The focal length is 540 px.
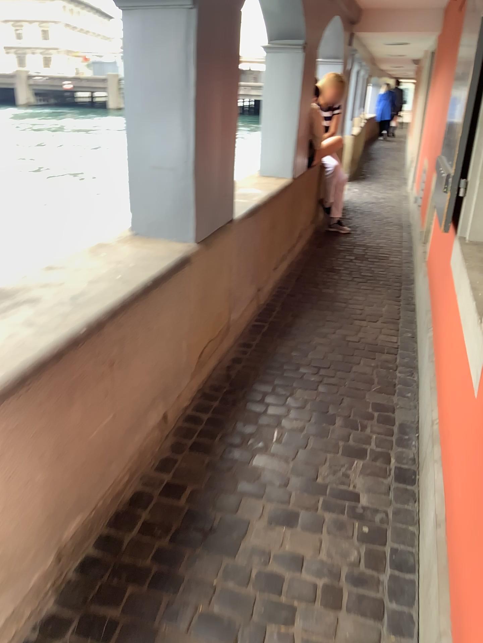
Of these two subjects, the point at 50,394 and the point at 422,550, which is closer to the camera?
the point at 50,394

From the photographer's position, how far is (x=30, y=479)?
4.31 feet

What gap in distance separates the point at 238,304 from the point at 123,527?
1592 mm

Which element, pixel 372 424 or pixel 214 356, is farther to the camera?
pixel 214 356

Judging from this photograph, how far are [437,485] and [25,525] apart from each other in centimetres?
111

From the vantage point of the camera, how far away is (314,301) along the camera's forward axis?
3.72m

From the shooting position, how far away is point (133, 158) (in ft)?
7.37

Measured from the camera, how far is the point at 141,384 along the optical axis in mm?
1894

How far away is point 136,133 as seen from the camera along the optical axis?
2195 millimetres

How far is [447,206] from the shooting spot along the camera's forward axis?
2166 millimetres

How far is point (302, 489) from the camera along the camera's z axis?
1.92m

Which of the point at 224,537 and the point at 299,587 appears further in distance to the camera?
the point at 224,537

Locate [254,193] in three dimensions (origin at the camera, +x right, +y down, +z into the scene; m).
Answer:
(0.09, -0.79, 3.51)

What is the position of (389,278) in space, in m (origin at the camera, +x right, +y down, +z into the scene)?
(1.17, -0.28, 4.20)

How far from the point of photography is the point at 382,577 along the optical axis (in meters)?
1.58

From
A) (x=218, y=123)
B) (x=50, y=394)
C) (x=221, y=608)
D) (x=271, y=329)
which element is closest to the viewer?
(x=50, y=394)

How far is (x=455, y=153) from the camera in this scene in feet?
7.23

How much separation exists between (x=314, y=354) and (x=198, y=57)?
1.60 meters

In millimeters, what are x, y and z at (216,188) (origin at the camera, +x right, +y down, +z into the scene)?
(-109, -568, 2412)

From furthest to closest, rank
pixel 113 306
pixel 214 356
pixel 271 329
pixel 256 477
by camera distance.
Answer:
pixel 271 329, pixel 214 356, pixel 256 477, pixel 113 306

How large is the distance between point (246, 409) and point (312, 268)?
222 cm

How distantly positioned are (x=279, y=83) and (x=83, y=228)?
2.41 m

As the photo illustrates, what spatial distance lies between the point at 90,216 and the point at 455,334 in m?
1.54
